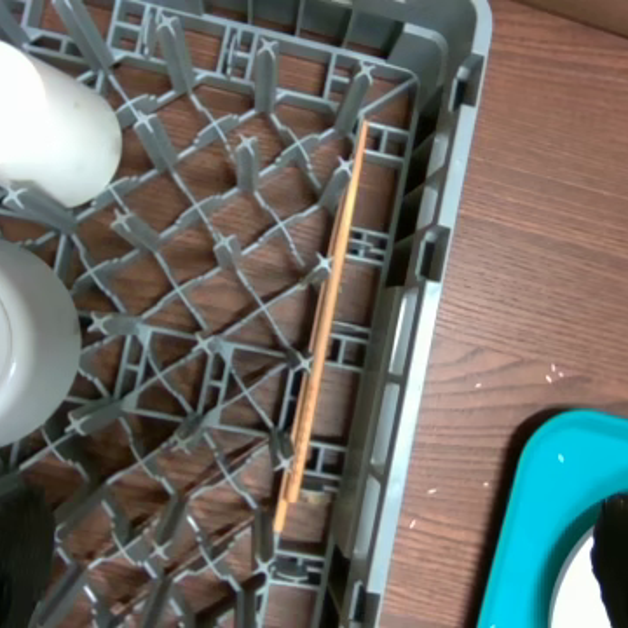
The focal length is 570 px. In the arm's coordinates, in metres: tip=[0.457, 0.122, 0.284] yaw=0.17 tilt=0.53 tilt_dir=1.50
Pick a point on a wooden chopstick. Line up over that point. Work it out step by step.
Wooden chopstick: at (337, 246)
Where the gripper would land: (265, 392)
Gap right in the image ~ 0.039 m
Gap up in the image ~ 0.088 m
Image right, in the arm's axes = (cos(yaw), sin(yaw)) = (cos(0.17), sin(0.17)) = (0.986, 0.169)
Image up, in the arm's axes = (-sin(yaw), cos(yaw)) = (-0.169, 0.986)
Move = gap right * image right + gap up * image up = 0.039 * (0.986, 0.169) + 0.088 * (-0.169, 0.986) = (0.024, 0.093) m
New position = tip + move = (0.457, 0.122) + (0.024, 0.093) = (0.481, 0.215) m
Length of the move = sqrt(0.024**2 + 0.093**2) = 0.096 m
Already lined up (within 0.02 m)? 0.096 >= 0.02, so no
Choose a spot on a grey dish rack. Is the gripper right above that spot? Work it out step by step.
Grey dish rack: at (396, 51)
Where the gripper would land: (265, 392)
Gap right in the image ~ 0.079 m
Gap up in the image ~ 0.219 m
Image right, in the arm's axes = (cos(yaw), sin(yaw)) = (cos(0.17), sin(0.17)) = (0.986, 0.169)
Image up, in the arm's axes = (-sin(yaw), cos(yaw)) = (-0.169, 0.986)
Move = gap right * image right + gap up * image up = 0.079 * (0.986, 0.169) + 0.219 * (-0.169, 0.986) = (0.041, 0.229) m
New position = tip + move = (0.457, 0.122) + (0.041, 0.229) = (0.498, 0.351) m
Length of the move = sqrt(0.041**2 + 0.229**2) = 0.233 m
Lined up (within 0.02 m)? 0.233 >= 0.02, so no
